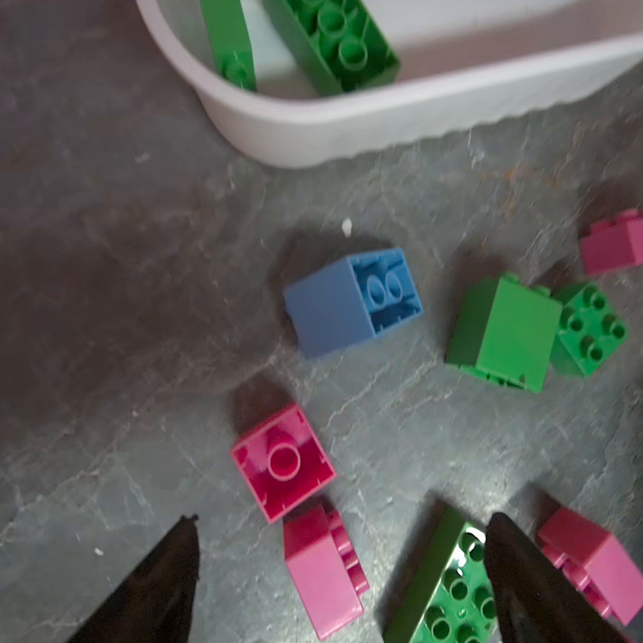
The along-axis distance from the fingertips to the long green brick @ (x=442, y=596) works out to 0.04 m.
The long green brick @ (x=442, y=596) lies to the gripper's right.
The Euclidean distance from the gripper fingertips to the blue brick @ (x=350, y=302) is 0.08 m.
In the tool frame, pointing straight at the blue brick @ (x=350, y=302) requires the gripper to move up.
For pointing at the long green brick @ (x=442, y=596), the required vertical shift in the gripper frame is down.
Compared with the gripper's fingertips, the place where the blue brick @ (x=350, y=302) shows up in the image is higher.
